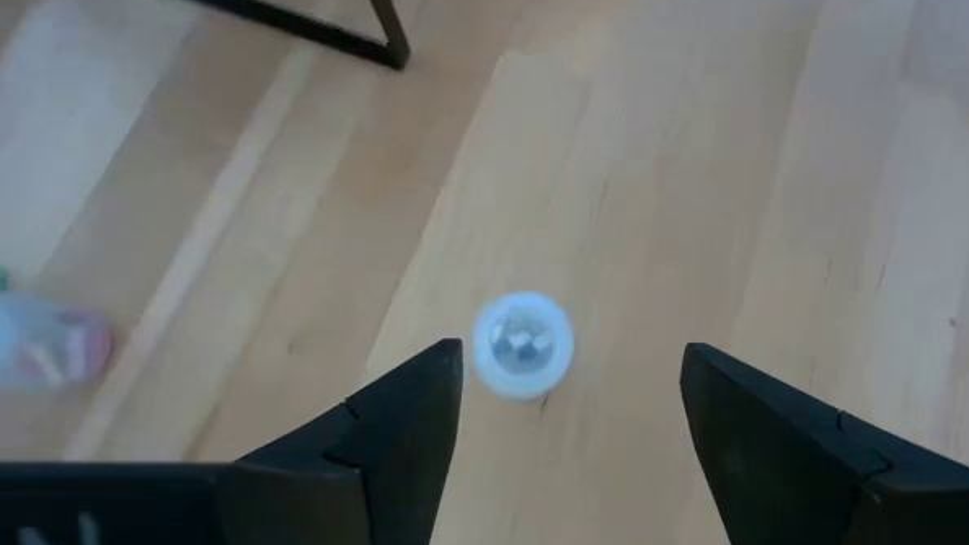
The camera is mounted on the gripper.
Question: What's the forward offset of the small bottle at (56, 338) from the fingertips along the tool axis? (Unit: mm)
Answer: Counting only the direction the gripper points, the small bottle at (56, 338) is ahead of the jaw tips by 75 mm.

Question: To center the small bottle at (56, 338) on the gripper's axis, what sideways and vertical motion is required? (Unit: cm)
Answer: The sideways and vertical offset from the gripper's axis to the small bottle at (56, 338) is 18.4 cm left and 3.2 cm down.

